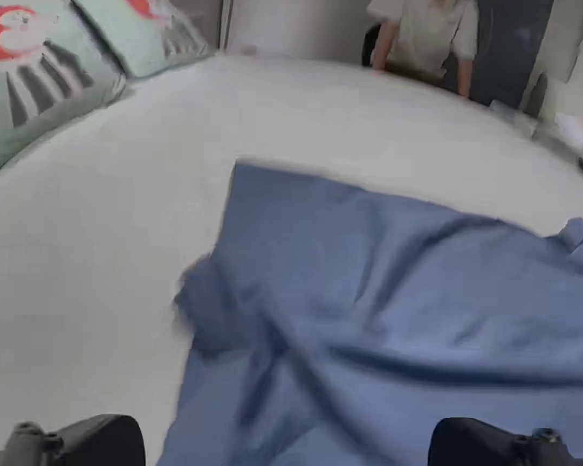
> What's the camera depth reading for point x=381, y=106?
I'd estimate 674 mm.
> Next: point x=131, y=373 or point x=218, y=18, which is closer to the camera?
Point x=131, y=373 is nearer.
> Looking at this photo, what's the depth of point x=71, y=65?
Estimated at 406 mm.
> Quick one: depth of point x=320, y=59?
2351 mm from the camera.
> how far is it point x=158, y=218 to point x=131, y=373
That's roughly 148 mm.
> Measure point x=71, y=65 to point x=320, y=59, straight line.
I'd say 2351 mm.
